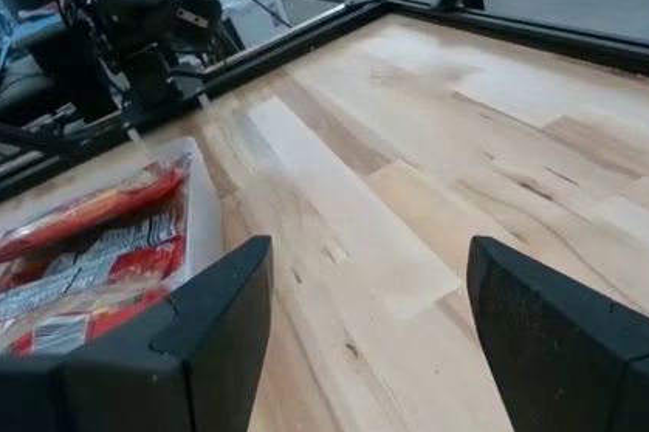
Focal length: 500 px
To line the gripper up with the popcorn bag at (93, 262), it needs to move seventeen centimetres to the left.
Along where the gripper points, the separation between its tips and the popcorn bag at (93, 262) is twenty-one centimetres.
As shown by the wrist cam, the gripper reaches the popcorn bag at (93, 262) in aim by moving down.
